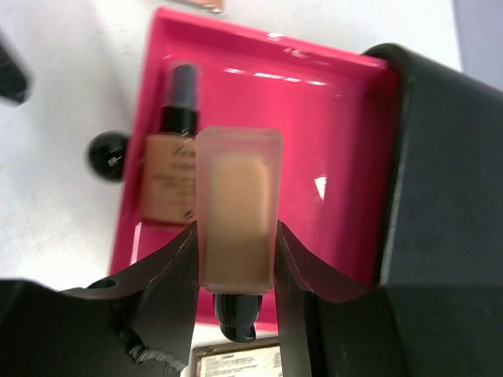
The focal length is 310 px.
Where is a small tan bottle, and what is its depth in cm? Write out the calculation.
Pixel: (168, 181)
Opposite edges: (168, 225), (169, 90)
Span in pixels = sqrt((169 - 168)^2 + (225 - 90)^2) = 135 px
Actual span ≈ 7.5 cm
Depth = focal length * actual span / span in pixels = 310 * 7.5 / 135 = 17.2 cm
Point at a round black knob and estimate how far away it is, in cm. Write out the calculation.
Pixel: (107, 147)
Opposite edges: (102, 177), (109, 131)
Span in pixels = sqrt((109 - 102)^2 + (177 - 131)^2) = 47 px
Actual span ≈ 2.7 cm
Depth = focal length * actual span / span in pixels = 310 * 2.7 / 47 = 17.8 cm
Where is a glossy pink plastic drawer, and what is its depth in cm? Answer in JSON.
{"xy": [327, 97], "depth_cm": 20.7}
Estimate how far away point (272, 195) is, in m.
0.116
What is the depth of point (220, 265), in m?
0.120
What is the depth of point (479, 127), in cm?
19.0
